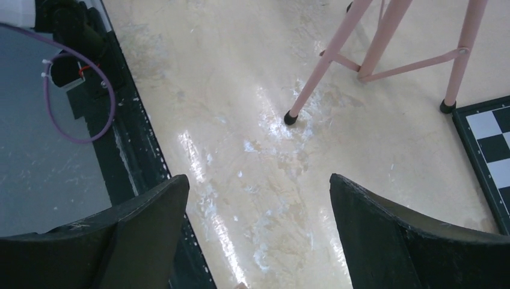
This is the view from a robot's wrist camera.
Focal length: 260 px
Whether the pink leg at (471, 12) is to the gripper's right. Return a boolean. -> True
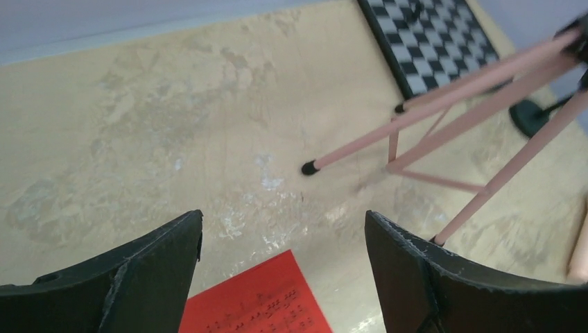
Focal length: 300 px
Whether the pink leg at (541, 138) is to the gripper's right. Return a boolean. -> True
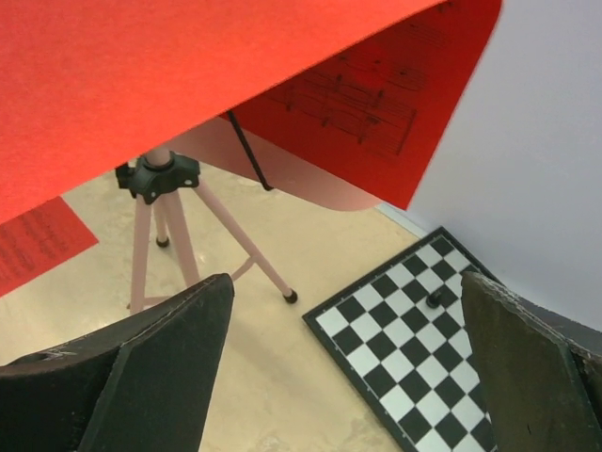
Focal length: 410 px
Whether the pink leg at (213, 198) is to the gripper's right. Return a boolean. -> False
